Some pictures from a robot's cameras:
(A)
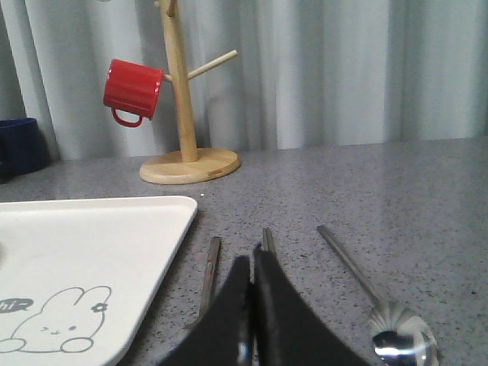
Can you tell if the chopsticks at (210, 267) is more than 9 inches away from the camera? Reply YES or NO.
YES
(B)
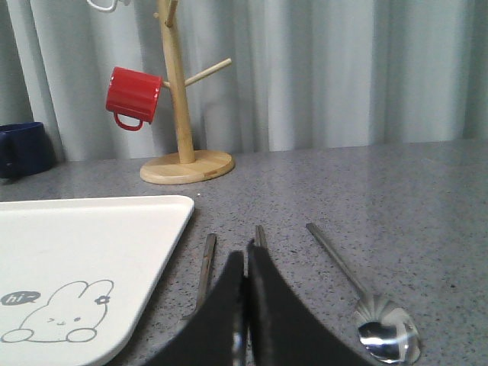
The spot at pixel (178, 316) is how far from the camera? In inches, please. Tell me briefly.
Maybe 10.7 inches.
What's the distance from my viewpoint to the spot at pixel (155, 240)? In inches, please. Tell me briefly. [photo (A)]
Maybe 15.3 inches.
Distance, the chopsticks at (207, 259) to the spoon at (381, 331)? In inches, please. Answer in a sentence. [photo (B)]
The distance is about 6.3 inches.
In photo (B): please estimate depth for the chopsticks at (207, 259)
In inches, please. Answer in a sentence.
That's 13.4 inches.
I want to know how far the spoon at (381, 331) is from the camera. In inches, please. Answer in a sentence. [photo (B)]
I'd say 9.3 inches.
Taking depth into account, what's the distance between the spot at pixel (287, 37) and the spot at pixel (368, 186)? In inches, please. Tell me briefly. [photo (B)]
Approximately 11.1 inches.
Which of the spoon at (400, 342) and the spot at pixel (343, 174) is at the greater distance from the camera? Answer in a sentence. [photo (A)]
The spot at pixel (343, 174) is the more distant one.
